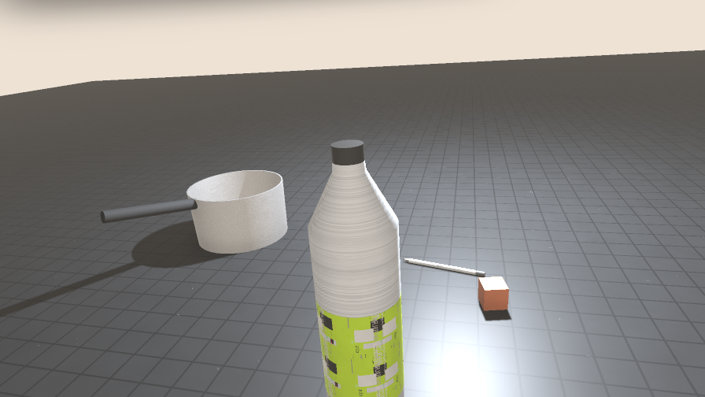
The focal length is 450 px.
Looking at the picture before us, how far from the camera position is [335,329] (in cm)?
43.1

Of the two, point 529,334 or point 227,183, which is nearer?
point 529,334

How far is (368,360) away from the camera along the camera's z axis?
0.437 meters

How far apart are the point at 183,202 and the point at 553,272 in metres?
0.686

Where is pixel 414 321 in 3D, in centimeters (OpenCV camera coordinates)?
(9.1, 18.1, 65.7)

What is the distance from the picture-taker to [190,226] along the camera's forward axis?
1.050 m

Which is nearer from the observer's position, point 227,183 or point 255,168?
point 227,183

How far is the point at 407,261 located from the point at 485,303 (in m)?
0.188

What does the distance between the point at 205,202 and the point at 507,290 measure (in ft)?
1.867

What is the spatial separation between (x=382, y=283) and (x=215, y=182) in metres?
0.710

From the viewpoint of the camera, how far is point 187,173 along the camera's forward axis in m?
1.468

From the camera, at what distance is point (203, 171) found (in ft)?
4.860

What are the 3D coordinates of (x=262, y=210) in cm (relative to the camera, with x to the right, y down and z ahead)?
(-18.1, 2.4, 89.6)

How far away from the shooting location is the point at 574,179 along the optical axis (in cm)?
116.5

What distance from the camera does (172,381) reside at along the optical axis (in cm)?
57.5

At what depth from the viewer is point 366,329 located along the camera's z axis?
424mm

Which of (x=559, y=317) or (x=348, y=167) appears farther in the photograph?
(x=559, y=317)

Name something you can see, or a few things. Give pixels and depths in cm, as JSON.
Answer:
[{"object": "bottle", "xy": [357, 281], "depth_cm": 40.5}, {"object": "pot", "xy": [227, 217], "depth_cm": 87.3}, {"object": "block", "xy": [492, 293], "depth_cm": 65.9}, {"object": "pen", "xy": [446, 267], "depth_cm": 78.4}]
